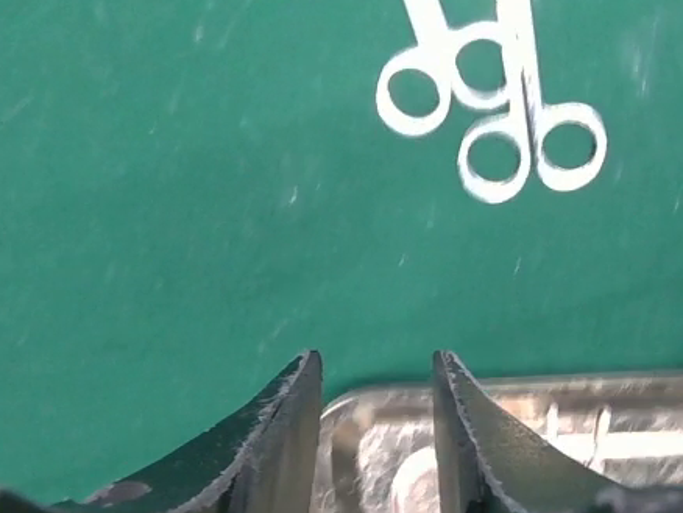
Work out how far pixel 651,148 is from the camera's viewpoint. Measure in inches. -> Approximately 8.6 inches
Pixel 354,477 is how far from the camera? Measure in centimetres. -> Approximately 26.8 centimetres
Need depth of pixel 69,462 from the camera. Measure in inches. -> Approximately 11.1 inches
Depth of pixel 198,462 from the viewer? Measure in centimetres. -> Approximately 8.5 centimetres
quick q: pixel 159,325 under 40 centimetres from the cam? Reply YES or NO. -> YES
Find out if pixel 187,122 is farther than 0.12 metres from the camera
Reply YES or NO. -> YES
